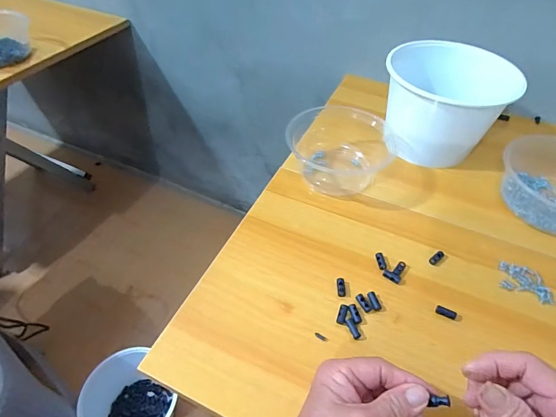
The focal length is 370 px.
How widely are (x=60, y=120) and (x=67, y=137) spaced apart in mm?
72

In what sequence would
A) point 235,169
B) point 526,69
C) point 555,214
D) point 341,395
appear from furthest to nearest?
1. point 235,169
2. point 526,69
3. point 555,214
4. point 341,395

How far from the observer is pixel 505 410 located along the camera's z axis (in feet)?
0.748

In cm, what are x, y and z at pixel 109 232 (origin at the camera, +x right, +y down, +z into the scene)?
(-47.2, 6.7, 103.4)

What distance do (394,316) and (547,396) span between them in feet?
0.445

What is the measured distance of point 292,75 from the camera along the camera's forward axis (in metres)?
0.700

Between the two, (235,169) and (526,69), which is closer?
(526,69)

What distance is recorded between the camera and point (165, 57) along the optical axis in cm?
80.1

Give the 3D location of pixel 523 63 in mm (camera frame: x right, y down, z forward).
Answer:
(363, -215, 547)

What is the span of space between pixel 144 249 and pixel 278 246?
0.723 metres

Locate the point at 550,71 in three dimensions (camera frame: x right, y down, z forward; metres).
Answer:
(0.393, -0.197, 0.531)

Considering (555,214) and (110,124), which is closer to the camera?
(555,214)

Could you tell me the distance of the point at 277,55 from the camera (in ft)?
2.243

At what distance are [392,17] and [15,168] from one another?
1130 millimetres

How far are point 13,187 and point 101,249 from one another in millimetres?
364

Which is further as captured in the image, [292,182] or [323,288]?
[292,182]

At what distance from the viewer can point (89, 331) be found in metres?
0.844

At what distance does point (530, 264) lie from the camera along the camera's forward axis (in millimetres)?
390

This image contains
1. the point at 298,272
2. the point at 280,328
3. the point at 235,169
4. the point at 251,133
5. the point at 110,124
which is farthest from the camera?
the point at 110,124

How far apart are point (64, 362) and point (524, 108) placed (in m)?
1.009

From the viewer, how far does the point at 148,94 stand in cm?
91.1

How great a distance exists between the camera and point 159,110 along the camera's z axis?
0.943 metres

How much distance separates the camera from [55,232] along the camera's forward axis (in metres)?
1.030
